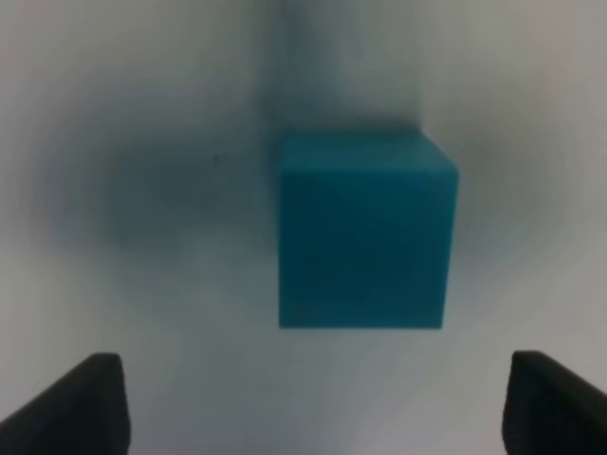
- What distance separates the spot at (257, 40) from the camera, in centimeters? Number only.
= 16.1
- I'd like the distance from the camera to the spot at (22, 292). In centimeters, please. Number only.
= 18.0
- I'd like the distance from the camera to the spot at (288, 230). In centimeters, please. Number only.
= 13.5
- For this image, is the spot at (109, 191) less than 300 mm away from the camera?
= yes
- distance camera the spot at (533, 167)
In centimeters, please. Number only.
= 17.3
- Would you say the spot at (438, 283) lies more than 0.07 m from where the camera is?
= yes
